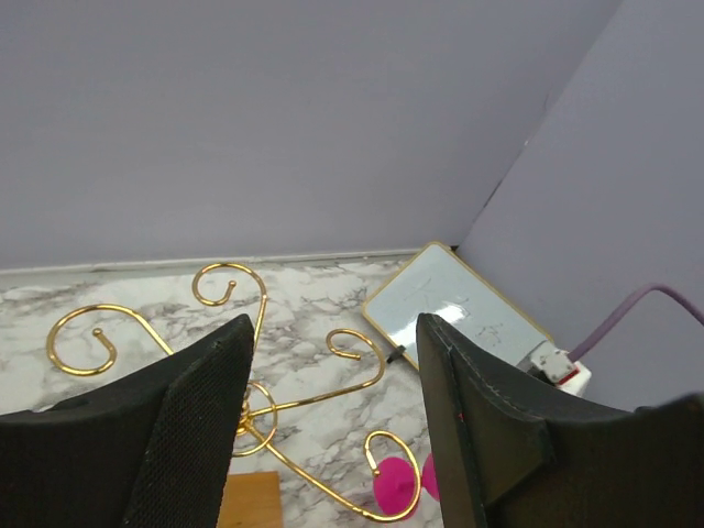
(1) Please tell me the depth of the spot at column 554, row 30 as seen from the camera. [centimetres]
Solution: Maybe 75.2 centimetres.
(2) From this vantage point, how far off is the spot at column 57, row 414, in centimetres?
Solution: About 6.6 centimetres.
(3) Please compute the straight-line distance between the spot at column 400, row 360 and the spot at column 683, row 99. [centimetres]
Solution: Approximately 64.3 centimetres.
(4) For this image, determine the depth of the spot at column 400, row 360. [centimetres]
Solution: It's roughly 79.3 centimetres from the lens.
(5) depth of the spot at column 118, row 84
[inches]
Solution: Roughly 20.9 inches from the viewpoint.
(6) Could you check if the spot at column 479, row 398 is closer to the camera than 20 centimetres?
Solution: Yes.
